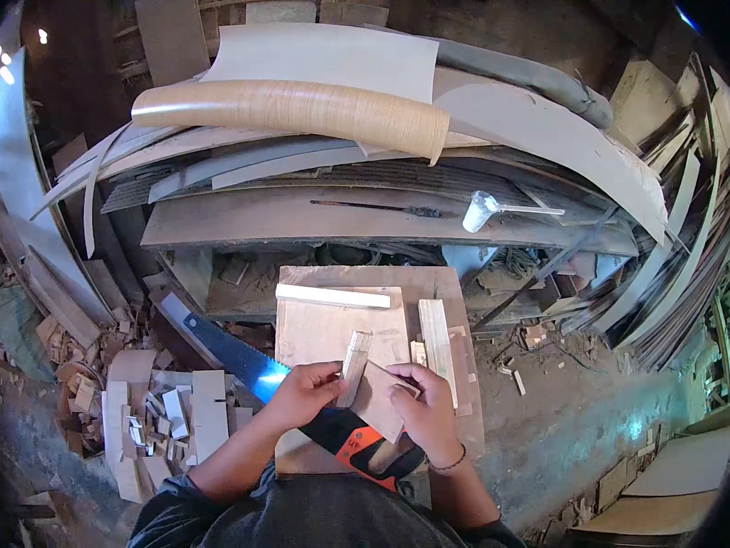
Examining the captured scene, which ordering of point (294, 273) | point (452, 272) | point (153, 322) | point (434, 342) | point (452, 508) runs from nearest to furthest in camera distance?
1. point (452, 508)
2. point (434, 342)
3. point (294, 273)
4. point (452, 272)
5. point (153, 322)

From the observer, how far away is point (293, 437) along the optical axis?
0.40 metres

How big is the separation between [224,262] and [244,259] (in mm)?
83

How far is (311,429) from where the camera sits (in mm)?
462

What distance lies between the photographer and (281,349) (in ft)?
1.56

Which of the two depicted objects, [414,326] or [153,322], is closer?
[414,326]

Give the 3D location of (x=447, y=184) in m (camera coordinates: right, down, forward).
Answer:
(0.224, -0.240, 0.709)

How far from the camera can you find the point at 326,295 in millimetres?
534

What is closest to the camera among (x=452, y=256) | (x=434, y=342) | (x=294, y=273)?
(x=434, y=342)

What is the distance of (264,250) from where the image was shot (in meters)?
1.06

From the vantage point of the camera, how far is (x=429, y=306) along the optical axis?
56.1 cm

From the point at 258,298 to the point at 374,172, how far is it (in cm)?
64.0

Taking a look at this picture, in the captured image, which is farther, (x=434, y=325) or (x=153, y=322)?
(x=153, y=322)

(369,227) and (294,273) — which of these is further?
(369,227)

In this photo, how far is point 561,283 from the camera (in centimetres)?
114.0

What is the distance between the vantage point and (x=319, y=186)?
63.3cm

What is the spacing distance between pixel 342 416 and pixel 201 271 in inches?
30.06

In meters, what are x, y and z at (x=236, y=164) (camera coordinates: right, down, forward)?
(-0.217, -0.191, 0.419)

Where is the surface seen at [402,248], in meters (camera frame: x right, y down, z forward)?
(0.137, -0.094, 1.021)

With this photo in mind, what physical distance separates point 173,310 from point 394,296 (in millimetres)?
1259

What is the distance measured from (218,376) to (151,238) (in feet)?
1.51

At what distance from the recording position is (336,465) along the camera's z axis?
370 mm

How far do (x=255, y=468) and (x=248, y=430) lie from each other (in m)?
0.06
